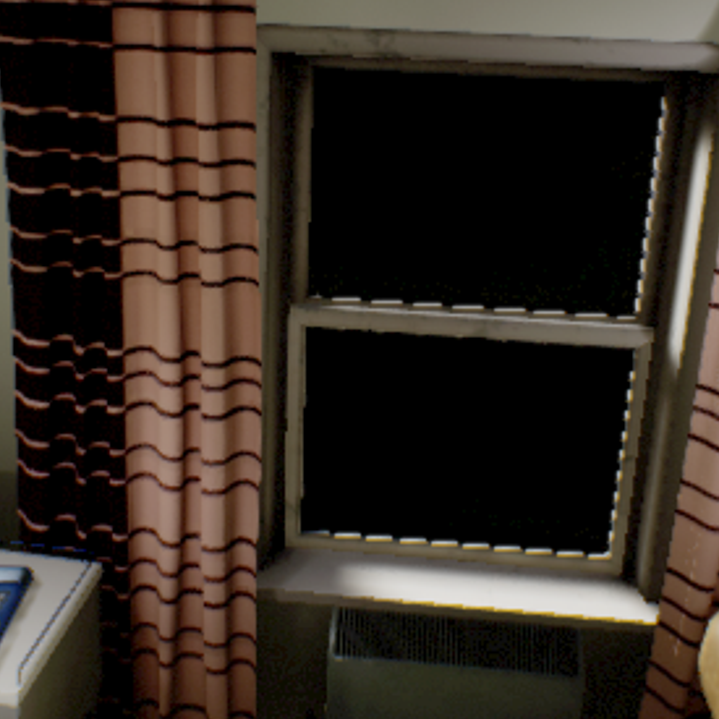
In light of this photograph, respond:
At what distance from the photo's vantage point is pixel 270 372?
8.56ft

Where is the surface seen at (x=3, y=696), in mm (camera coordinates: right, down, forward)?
(-858, 781, 2189)

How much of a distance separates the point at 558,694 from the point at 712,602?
1.83ft

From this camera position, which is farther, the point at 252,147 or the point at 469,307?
the point at 469,307

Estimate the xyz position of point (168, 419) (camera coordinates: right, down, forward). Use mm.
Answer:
(-543, 147, 2438)

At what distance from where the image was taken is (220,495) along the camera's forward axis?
252cm

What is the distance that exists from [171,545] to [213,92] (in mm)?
1338

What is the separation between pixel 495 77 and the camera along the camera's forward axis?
2.34 meters

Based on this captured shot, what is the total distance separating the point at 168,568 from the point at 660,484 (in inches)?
58.7

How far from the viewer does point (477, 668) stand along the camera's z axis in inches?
111

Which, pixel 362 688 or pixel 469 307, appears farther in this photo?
pixel 362 688

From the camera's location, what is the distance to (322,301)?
8.68ft

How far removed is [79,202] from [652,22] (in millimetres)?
1599

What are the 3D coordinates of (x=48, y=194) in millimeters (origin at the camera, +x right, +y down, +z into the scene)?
(-858, -465, 2248)

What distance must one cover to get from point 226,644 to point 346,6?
193 cm

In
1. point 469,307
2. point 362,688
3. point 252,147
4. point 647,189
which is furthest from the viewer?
point 362,688

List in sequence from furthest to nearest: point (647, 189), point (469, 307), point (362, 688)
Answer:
point (362, 688), point (469, 307), point (647, 189)

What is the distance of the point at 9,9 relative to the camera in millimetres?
2047

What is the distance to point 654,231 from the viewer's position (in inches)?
97.6

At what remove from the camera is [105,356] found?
95.6 inches

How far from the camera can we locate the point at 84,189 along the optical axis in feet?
7.26

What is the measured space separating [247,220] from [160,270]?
27 cm
